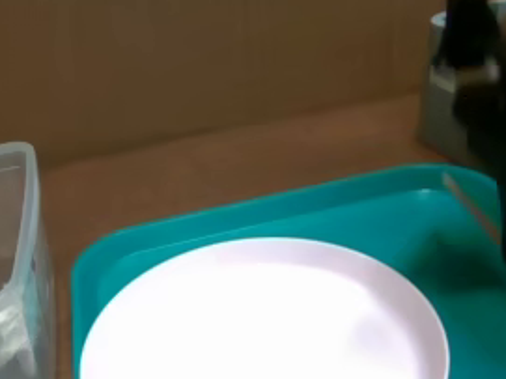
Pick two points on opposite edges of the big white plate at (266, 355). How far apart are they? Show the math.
True size ≈ 18.0 cm
Edges: (81, 371), (447, 371)
Apparent size = 447 − 81 = 366 px
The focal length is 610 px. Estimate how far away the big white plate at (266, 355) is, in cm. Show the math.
Depth = focal length × true size / apparent size = 610 × 18.0 / 366 = 30.0 cm
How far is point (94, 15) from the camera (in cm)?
55.2
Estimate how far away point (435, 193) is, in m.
0.45
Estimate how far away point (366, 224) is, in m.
0.43
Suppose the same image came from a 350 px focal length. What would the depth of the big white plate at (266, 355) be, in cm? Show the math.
Depth = focal length × true size / apparent size = 350 × 18.0 / 366 = 17.2 cm
